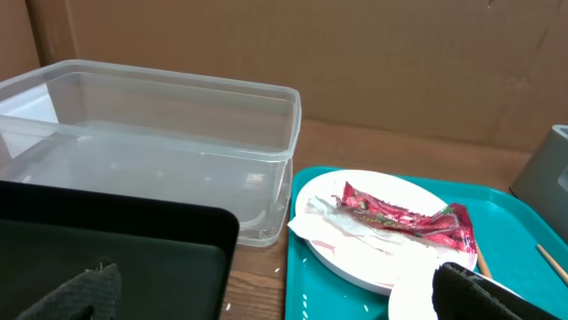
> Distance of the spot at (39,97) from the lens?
Close to 38.4 cm.
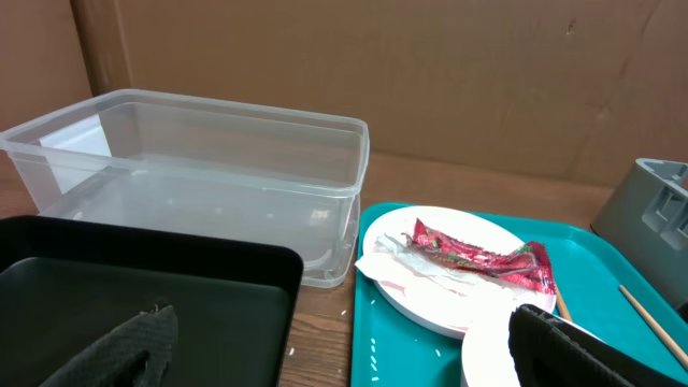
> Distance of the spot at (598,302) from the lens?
Close to 34.5 cm.
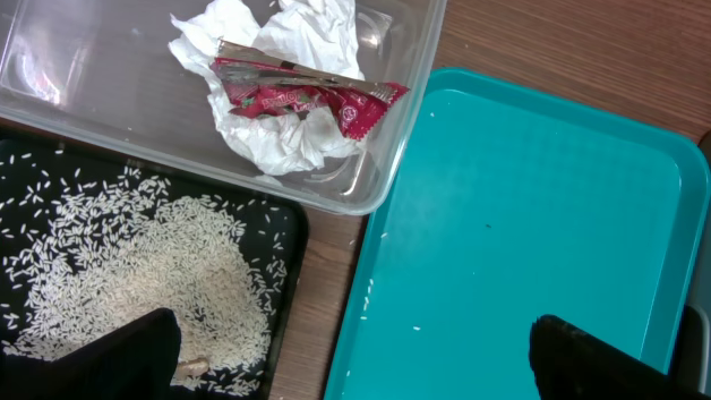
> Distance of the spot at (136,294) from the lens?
Close to 29.8 cm.
